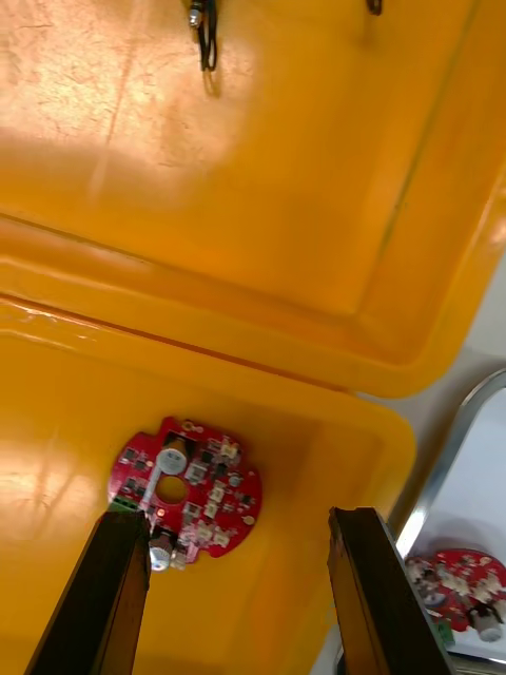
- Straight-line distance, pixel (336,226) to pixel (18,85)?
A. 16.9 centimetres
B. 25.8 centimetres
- A
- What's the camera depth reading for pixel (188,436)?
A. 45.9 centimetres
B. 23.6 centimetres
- B
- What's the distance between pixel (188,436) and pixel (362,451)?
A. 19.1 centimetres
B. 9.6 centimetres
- B
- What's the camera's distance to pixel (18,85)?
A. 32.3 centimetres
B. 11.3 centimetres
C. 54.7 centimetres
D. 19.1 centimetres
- D
